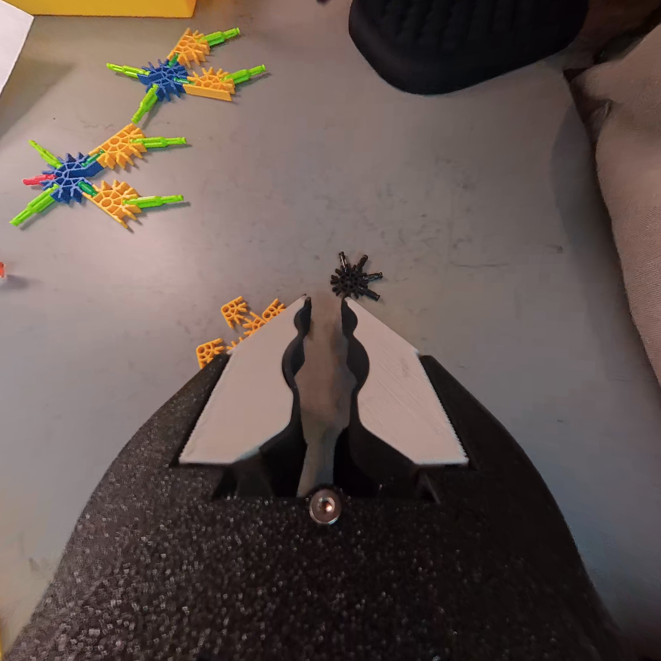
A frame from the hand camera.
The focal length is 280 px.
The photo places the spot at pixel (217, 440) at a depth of 68 mm.
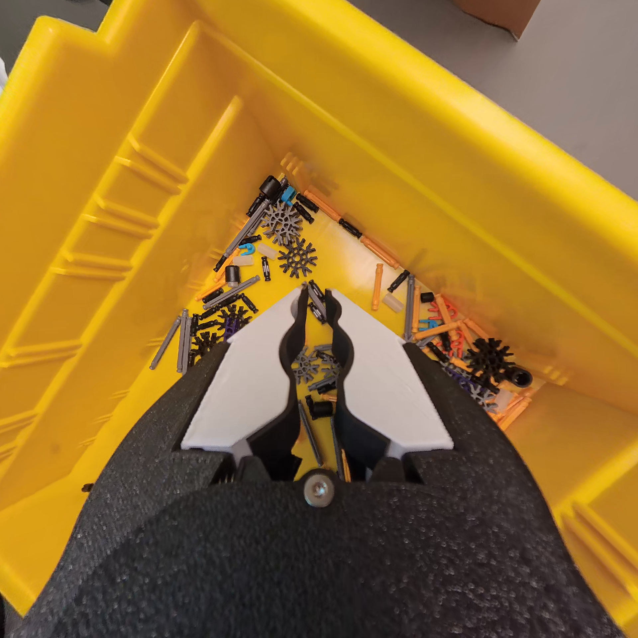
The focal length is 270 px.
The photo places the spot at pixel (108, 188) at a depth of 91 mm.
